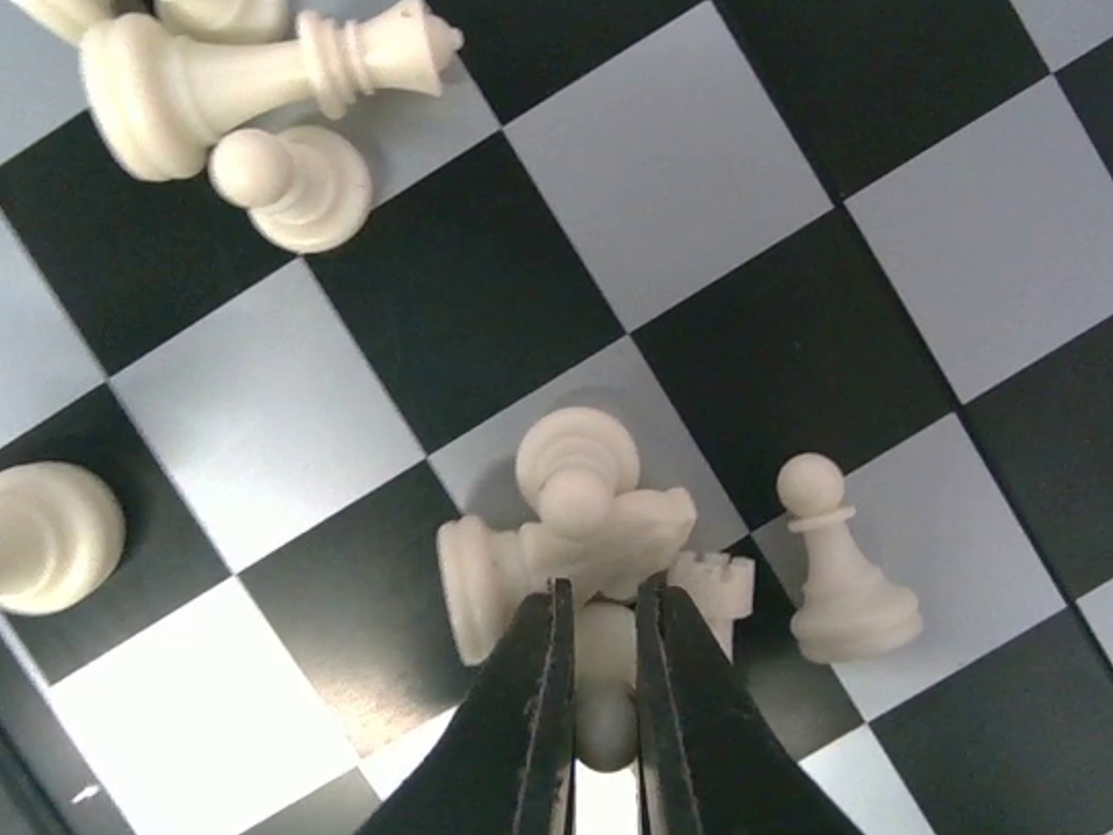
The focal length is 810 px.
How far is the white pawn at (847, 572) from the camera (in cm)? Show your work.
Physical span: about 2.4 cm
Endpoints: (827, 458), (863, 657)
Apparent span = sqrt((863 - 827)^2 + (657 - 458)^2) = 202 px
Depth = focal length * physical span / apparent span = 810 * 2.4 / 202 = 9.6 cm
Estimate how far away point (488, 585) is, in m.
0.093
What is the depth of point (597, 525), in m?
0.087
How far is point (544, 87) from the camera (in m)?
0.104
